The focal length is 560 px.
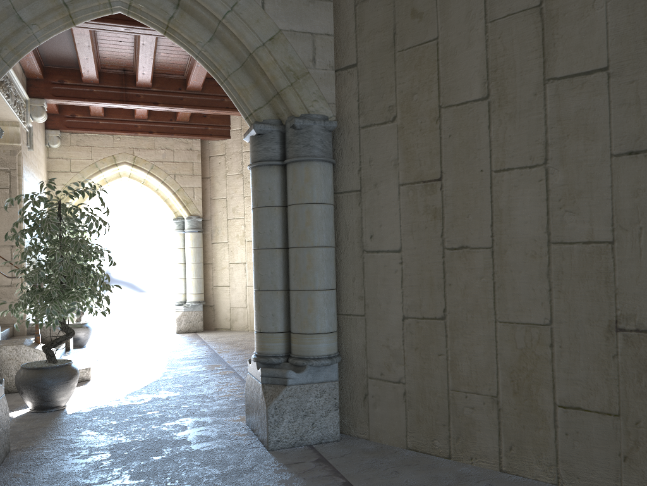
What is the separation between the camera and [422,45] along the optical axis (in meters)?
2.76

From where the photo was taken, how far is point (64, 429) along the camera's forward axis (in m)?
3.39

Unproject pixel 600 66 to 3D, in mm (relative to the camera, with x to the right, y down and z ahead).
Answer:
(1097, -800, 2217)

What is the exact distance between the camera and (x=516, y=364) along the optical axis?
8.12ft

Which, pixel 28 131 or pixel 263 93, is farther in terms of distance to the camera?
pixel 28 131

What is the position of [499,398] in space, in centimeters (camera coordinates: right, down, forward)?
(80, 58, 253)

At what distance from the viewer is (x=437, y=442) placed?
9.03 ft

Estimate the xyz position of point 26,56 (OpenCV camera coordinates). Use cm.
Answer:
(-301, -215, 568)

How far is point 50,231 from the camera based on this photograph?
3.75 meters

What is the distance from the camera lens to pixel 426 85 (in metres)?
2.75

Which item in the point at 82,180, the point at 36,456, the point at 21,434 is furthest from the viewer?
the point at 82,180

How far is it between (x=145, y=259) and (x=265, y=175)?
24.7 ft

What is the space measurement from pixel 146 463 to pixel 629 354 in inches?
88.0

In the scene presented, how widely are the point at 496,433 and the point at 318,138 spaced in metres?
1.72

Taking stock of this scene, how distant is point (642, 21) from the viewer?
2.11 metres

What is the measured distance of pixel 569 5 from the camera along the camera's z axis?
2291 mm

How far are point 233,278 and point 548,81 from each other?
6.71 m

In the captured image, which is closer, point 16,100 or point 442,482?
point 442,482

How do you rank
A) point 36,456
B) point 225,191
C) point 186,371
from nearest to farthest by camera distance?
point 36,456 < point 186,371 < point 225,191

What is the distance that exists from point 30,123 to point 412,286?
17.4 ft

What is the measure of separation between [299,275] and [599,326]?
1465mm

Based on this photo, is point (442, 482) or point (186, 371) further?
point (186, 371)

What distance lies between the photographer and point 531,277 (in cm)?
242
